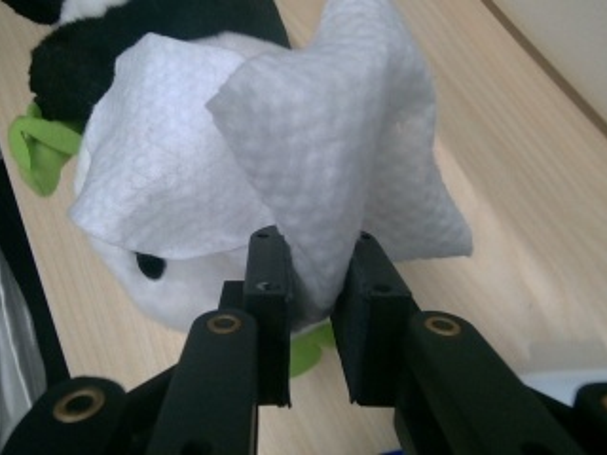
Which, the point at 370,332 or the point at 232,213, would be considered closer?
the point at 370,332

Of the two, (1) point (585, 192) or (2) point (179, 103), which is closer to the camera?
(2) point (179, 103)

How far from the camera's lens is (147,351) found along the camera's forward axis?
0.224m

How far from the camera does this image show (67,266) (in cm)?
23.8

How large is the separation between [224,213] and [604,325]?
8.67 inches

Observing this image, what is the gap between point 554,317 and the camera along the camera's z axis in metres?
0.226

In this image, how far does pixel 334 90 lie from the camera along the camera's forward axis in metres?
0.075

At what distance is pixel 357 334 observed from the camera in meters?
0.079

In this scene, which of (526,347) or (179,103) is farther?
(526,347)

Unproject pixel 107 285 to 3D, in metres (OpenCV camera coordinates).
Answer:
(-0.117, 0.034, 0.235)

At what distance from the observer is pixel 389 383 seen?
0.078 m

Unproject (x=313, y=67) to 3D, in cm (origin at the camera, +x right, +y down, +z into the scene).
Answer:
(0.2, -2.9, 7.6)

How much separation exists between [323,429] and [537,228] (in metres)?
0.161

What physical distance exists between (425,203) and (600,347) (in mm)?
176

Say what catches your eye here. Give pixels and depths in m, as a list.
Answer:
- white wet wipe (293, 160): 0.079 m

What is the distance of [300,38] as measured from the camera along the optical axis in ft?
0.946

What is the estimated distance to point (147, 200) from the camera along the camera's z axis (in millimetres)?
92

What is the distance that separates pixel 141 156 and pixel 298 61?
4.2cm
